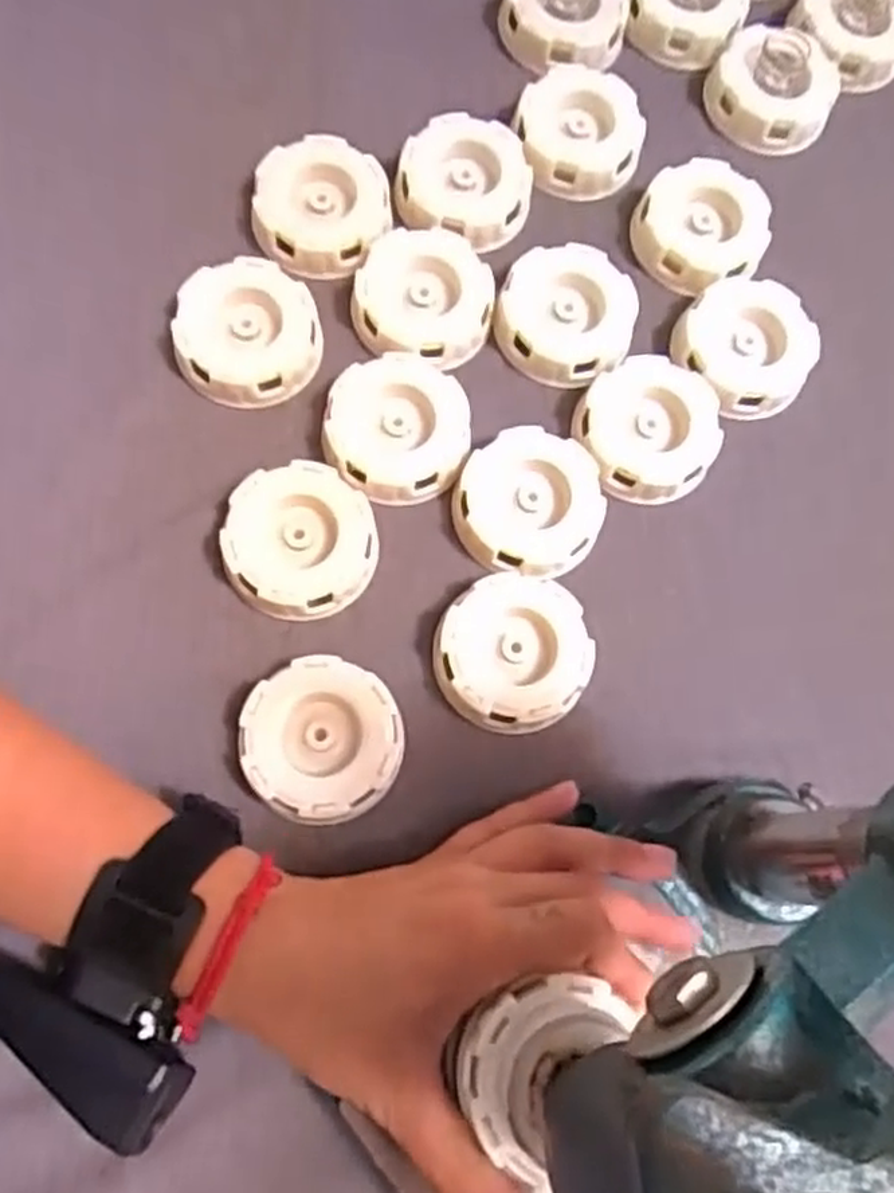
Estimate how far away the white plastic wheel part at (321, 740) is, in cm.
35.3
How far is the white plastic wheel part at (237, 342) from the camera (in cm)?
39.8
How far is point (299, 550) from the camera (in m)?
0.366
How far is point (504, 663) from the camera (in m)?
0.360
